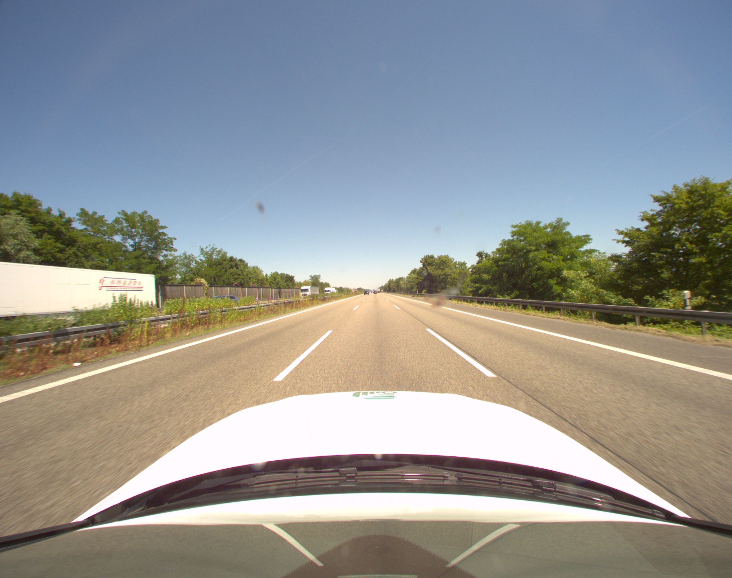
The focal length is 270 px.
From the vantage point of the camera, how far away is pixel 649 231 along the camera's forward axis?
13.8m

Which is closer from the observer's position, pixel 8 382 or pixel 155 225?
pixel 8 382

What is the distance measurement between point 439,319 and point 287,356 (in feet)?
30.5

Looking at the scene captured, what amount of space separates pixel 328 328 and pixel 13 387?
311 inches

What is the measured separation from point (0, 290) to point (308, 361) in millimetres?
20462

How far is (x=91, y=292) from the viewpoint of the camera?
764 inches

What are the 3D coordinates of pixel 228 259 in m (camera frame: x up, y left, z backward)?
(5.97, 30.52, -58.81)

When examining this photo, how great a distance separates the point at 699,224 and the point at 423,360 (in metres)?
16.4

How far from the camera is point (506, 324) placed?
38.5 feet

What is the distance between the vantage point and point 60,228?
26.4 meters

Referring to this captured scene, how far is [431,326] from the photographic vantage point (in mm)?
11177

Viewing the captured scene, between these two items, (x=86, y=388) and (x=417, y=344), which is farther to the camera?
(x=417, y=344)

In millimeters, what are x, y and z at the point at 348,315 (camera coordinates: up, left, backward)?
(-1729, 1414, -16839)

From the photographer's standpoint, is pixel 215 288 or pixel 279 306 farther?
pixel 215 288

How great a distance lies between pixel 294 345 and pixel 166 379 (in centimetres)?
321

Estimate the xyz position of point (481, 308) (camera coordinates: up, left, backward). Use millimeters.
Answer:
(-1593, -8344, -20619)

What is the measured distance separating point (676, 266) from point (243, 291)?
2491 inches

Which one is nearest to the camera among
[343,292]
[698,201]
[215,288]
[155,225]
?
[698,201]

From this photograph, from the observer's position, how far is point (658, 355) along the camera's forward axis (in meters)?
5.94

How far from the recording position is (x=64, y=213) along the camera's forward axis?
1162 inches

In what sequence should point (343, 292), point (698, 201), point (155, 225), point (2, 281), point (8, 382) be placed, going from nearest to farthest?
point (8, 382)
point (698, 201)
point (2, 281)
point (155, 225)
point (343, 292)

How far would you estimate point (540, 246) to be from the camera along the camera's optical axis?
26.7 meters

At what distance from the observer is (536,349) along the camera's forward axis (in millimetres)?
6790
